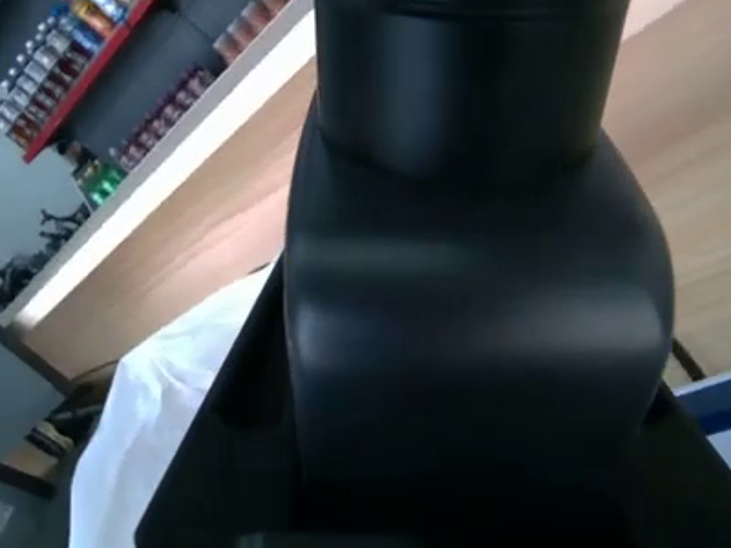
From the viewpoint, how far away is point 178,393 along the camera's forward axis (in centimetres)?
42.8

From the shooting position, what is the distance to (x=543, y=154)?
6.0 centimetres

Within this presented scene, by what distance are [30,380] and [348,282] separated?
591 mm

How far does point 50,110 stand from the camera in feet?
7.107

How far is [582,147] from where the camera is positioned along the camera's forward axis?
2.47 inches

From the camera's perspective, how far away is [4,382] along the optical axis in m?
0.562

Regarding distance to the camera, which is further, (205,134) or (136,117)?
(136,117)

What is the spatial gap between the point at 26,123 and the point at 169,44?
64.4 centimetres

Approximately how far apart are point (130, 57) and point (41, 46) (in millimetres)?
273

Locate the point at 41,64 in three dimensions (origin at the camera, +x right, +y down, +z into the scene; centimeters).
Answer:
(-107.7, -69.7, 204.9)

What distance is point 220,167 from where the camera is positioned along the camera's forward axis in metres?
0.544

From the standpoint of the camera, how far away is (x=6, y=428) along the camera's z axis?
59.0 cm

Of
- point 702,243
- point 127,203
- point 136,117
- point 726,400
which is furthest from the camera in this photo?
point 136,117

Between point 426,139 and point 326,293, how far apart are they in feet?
0.060

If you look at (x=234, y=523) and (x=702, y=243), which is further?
(x=702, y=243)

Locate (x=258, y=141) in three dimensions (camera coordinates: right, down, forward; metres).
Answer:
(-0.089, -0.112, 0.519)

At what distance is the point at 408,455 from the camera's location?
0.063 metres

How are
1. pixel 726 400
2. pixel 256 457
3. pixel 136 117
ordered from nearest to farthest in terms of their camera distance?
pixel 256 457 → pixel 726 400 → pixel 136 117

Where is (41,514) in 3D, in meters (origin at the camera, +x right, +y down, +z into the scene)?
(-0.377, 0.281, 0.718)

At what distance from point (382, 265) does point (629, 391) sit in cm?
2.7

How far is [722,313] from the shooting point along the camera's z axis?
24.9 centimetres

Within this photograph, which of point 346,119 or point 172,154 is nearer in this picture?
point 346,119

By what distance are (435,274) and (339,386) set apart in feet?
0.046
